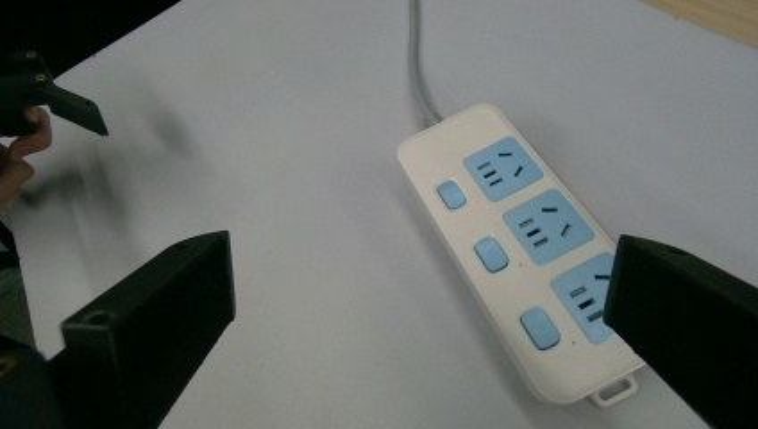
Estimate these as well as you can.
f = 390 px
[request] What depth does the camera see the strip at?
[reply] Roughly 0.201 m.
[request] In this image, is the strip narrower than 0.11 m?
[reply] Yes
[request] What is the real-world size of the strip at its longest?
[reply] Approximately 0.176 m.
